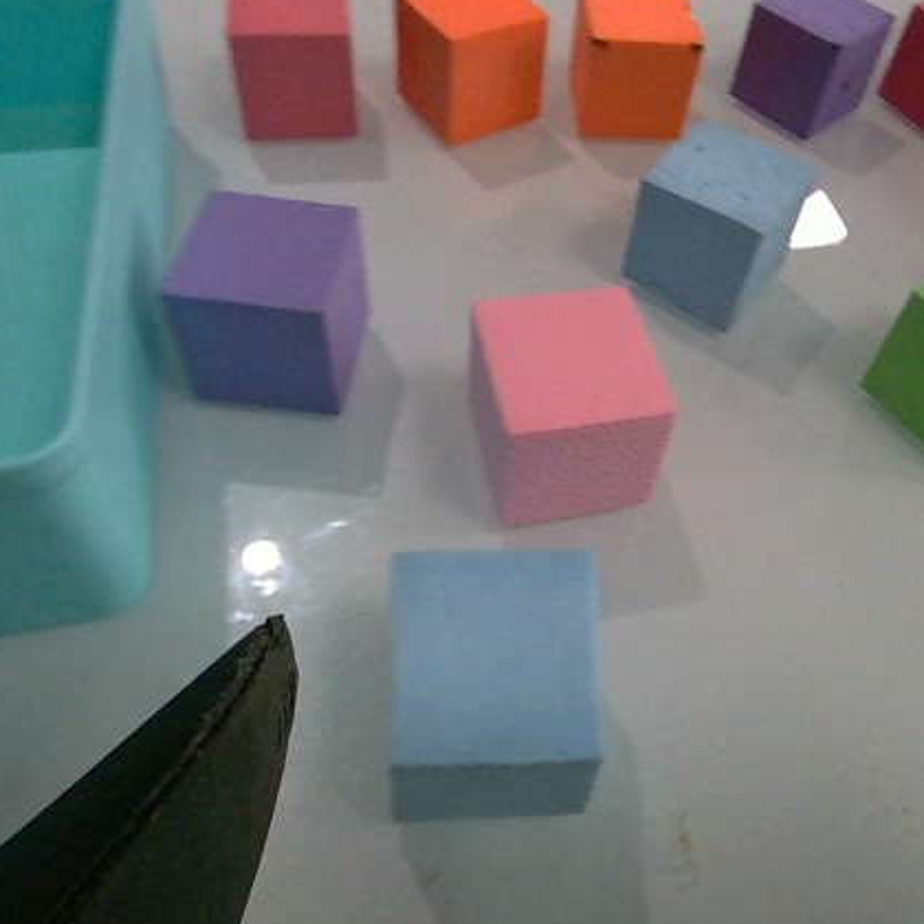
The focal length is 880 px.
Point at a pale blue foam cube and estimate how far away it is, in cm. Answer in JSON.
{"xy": [722, 196], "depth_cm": 37.1}
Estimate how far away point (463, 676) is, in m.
0.229
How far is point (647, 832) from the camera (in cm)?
27.1
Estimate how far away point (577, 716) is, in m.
0.225
